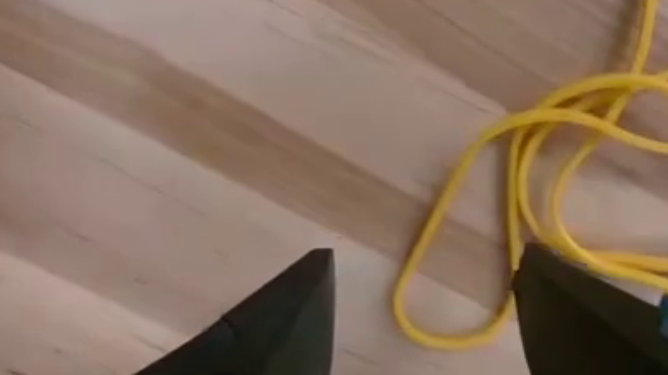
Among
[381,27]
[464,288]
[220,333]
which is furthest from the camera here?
[464,288]

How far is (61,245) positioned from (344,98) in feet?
0.260

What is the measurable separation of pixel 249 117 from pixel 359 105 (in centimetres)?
2.5

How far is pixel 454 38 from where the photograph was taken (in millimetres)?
118

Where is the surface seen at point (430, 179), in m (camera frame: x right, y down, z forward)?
(0.023, -0.002, 0.129)

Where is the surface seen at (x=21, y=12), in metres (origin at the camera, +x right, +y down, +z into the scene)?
(-0.067, -0.038, 0.122)

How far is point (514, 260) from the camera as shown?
0.131m

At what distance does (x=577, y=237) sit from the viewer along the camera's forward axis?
0.429ft

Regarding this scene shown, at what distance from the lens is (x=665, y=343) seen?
0.208 feet

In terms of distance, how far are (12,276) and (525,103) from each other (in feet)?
0.435

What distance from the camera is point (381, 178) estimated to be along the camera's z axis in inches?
5.14

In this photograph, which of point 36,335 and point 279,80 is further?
point 36,335

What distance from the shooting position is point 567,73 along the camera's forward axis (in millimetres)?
119

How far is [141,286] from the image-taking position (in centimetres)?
14.5

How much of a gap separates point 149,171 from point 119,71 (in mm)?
24

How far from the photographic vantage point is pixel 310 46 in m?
0.121

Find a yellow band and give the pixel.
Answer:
(611, 129)

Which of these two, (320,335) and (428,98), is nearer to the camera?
(320,335)
